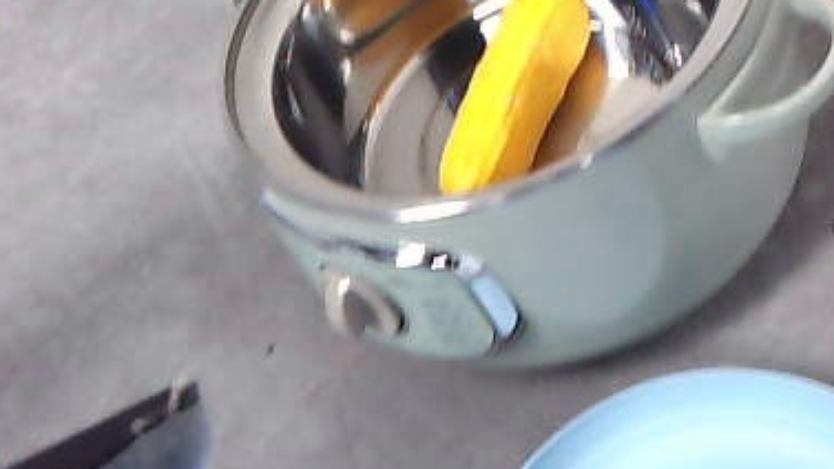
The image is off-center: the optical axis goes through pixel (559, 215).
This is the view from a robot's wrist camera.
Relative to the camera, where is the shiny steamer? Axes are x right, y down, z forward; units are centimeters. (0.2, 1.4, 36.6)
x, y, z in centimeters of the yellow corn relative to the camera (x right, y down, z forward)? (-2.0, -5.8, 44.7)
